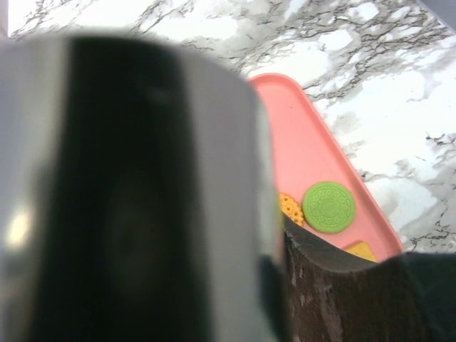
Relative to the hand, does the pink rectangular tray at column 309, row 157 fall on the left or right?
In the photo, the pink rectangular tray at column 309, row 157 is found to the right of the gripper.

Relative to the hand, does the orange biscuit at column 290, row 206 fall on the left or right?
In the photo, the orange biscuit at column 290, row 206 is found to the right of the gripper.

what depth is the orange biscuit at column 290, row 206 at
In this image, the depth of the orange biscuit at column 290, row 206 is roughly 9.4 inches.

After going 6.9 inches forward, am I still short of the pink rectangular tray at column 309, row 157? (yes/no)
No.

